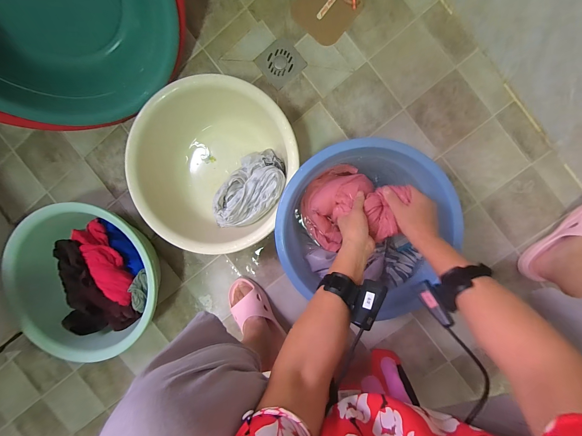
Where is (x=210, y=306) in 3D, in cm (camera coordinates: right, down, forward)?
(-23.0, 25.3, 74.4)

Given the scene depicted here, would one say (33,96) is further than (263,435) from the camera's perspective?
Yes

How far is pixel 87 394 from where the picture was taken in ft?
2.74

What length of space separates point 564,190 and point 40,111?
1.26 meters

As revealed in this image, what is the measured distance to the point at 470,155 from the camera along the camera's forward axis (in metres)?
0.64

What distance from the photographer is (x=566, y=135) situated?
0.58m

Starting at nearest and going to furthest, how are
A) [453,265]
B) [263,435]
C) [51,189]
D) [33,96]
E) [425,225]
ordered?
1. [263,435]
2. [453,265]
3. [425,225]
4. [33,96]
5. [51,189]

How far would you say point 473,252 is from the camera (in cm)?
66.2

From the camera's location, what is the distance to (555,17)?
450 mm

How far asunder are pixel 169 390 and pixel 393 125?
67.9 cm

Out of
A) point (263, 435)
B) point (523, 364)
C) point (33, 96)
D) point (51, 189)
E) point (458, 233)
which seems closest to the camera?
point (263, 435)

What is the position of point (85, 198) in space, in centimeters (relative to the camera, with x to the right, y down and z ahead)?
(-59.1, -5.6, 74.6)

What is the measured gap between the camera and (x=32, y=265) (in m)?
0.68

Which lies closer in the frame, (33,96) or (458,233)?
(458,233)

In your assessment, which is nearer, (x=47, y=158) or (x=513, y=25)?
(x=513, y=25)

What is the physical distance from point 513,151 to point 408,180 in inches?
12.53

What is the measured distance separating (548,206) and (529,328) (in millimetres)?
520

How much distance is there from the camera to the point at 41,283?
697 millimetres

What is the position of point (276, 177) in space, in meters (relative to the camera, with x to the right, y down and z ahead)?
(-0.032, -0.090, 0.571)

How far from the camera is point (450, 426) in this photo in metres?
0.28

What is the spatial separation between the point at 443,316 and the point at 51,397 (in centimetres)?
113.4

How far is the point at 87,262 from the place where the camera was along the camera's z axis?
64.8 cm

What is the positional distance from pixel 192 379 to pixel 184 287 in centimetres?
50.6
